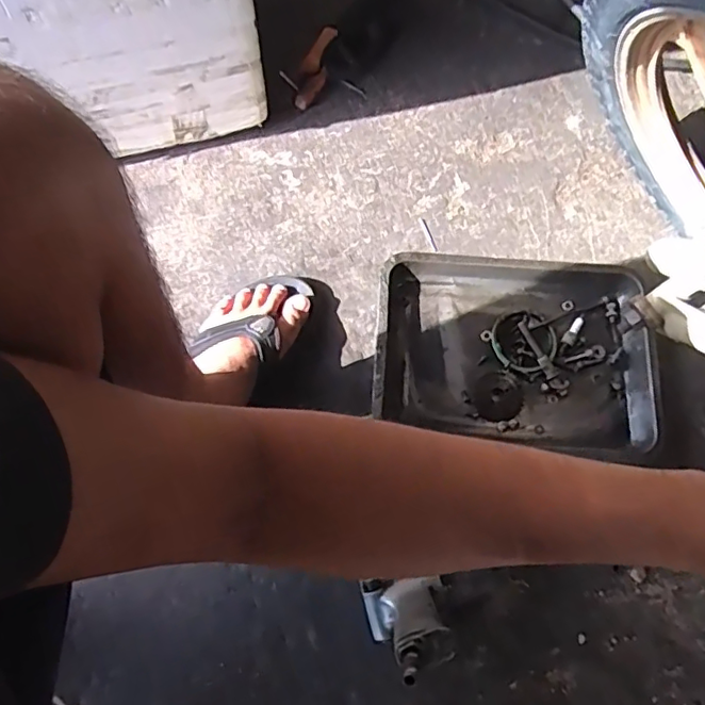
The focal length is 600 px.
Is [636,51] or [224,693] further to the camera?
[224,693]

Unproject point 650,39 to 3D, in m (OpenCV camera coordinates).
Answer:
(0.270, -0.284, 0.543)

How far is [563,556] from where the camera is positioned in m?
0.330

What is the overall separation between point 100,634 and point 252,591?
6.67 inches

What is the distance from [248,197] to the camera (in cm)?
82.6

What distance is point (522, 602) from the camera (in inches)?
26.48

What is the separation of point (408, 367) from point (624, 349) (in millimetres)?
273

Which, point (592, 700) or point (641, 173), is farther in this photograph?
point (641, 173)

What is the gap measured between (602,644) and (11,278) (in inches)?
27.19

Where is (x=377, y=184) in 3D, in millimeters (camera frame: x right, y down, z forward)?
(35, -234, 833)

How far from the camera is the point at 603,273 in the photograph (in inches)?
30.26

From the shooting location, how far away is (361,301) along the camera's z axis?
781mm

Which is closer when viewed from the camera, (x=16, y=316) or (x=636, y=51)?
(x=16, y=316)

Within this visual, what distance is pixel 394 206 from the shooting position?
32.52 inches

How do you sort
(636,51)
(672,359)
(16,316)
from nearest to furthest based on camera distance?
(16,316)
(636,51)
(672,359)

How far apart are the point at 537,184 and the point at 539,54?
0.663ft

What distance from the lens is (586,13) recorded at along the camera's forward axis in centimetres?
56.3

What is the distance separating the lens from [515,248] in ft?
2.635

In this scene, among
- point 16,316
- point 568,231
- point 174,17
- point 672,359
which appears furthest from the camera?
point 568,231

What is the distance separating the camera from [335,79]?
2.841 feet

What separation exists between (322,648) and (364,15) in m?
0.859

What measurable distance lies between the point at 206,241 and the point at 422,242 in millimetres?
293

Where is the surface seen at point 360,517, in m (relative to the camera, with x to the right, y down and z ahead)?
(0.004, 0.086, 0.312)
